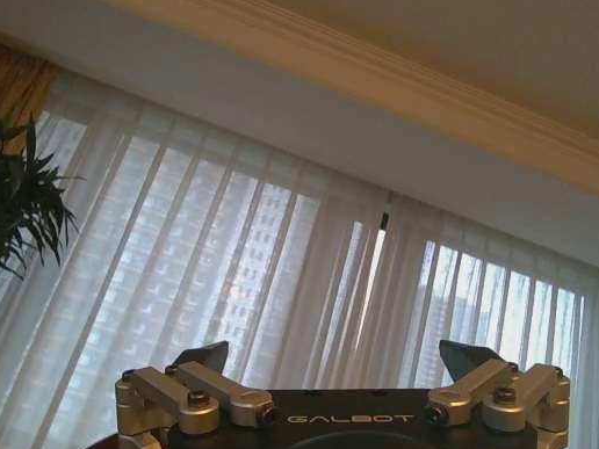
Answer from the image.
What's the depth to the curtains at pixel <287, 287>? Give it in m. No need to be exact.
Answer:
2.43 metres
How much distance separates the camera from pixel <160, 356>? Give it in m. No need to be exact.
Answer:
2.19 metres
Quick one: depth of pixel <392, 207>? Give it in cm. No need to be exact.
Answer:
272 centimetres
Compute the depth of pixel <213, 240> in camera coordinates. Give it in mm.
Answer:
2416 millimetres
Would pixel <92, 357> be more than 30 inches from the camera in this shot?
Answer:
Yes
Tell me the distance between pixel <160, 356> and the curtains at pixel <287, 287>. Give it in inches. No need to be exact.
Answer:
28 inches
